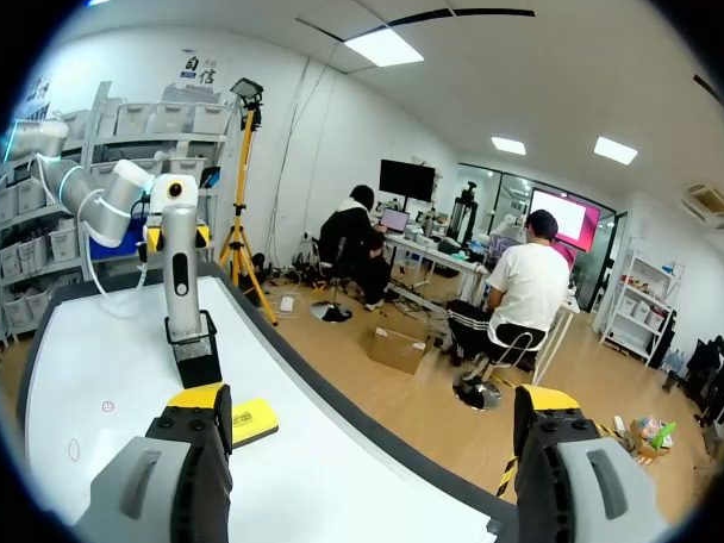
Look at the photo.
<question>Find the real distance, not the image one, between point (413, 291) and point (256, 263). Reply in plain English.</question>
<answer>About 1.92 meters apart.</answer>
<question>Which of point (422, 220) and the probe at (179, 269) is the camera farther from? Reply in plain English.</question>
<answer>It's point (422, 220).</answer>
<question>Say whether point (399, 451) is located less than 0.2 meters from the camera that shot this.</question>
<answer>Nope</answer>
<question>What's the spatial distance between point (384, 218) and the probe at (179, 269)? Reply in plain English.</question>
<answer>I get 2.28 meters.</answer>
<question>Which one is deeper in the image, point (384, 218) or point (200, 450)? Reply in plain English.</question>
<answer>That would be point (384, 218).</answer>
